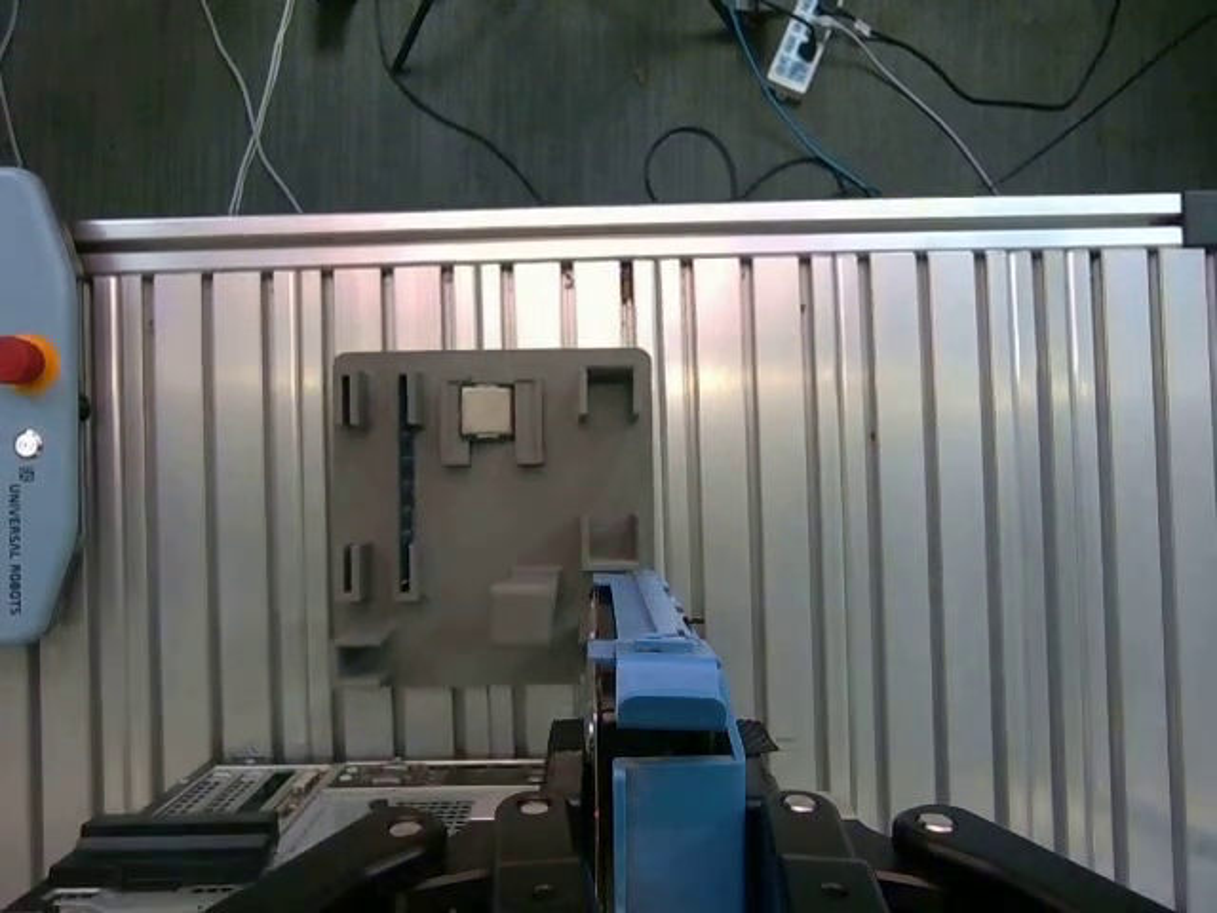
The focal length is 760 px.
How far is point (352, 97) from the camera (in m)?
1.34
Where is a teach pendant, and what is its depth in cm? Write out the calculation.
Location: (29, 495)
Edges: (40, 181), (40, 636)
Apparent size = 636 - 181 = 455 px
Physical size: about 28.4 cm
Distance from the camera = focal length * physical size / apparent size = 760 * 28.4 / 455 = 47.4 cm
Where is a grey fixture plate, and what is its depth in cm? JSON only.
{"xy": [491, 524], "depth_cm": 48.9}
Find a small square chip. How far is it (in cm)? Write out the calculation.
Location: (491, 411)
Edges: (486, 385), (486, 438)
Apparent size = 438 - 385 = 53 px
Physical size: about 3.4 cm
Distance from the camera = focal length * physical size / apparent size = 760 * 3.4 / 53 = 48.8 cm
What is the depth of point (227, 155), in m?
1.35
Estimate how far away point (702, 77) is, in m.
1.35
